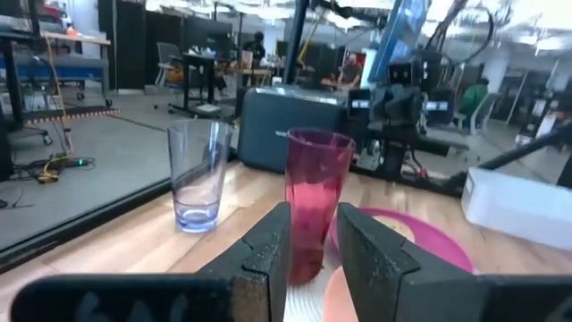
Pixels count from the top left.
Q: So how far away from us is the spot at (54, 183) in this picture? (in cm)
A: About 206 centimeters.
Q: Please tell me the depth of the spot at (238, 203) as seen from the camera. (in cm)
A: That's 51 centimeters.
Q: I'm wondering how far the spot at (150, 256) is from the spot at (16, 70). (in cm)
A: Roughly 339 centimeters.
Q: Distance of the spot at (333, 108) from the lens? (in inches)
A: Close to 23 inches.
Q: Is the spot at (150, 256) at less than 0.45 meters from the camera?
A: Yes.
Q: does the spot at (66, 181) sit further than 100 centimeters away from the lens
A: Yes.
